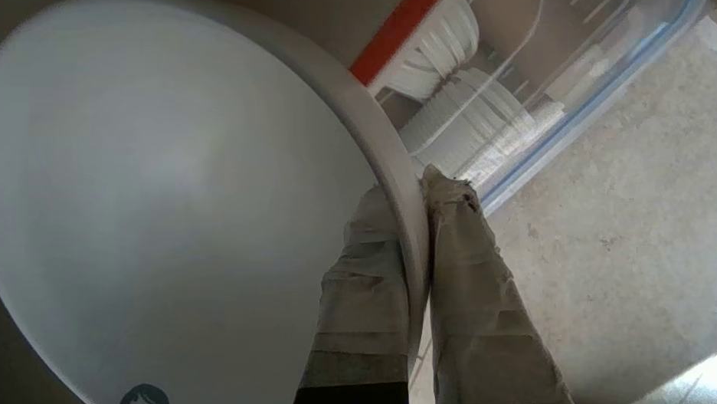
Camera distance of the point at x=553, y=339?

around 65.7 cm

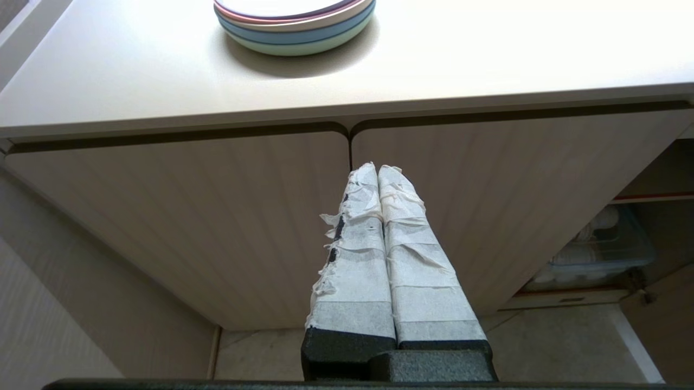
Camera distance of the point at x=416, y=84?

around 36.6 cm

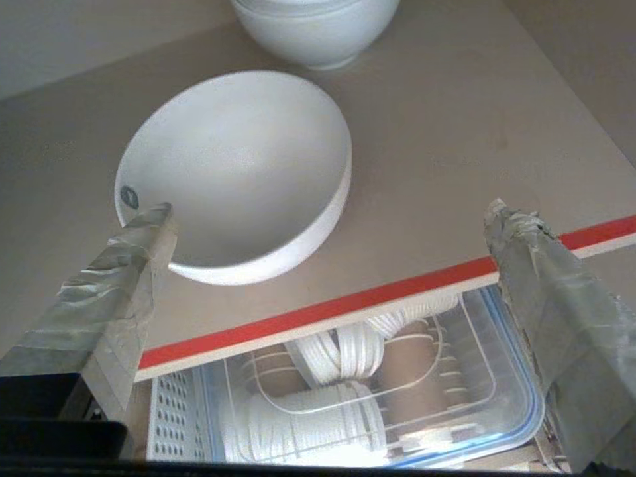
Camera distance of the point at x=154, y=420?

around 43.4 cm

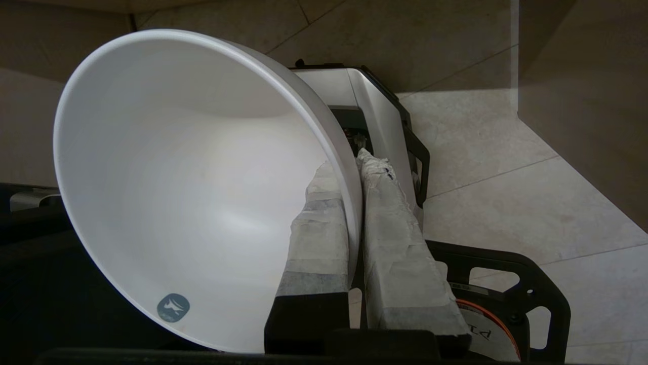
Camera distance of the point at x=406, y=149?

around 82.1 cm

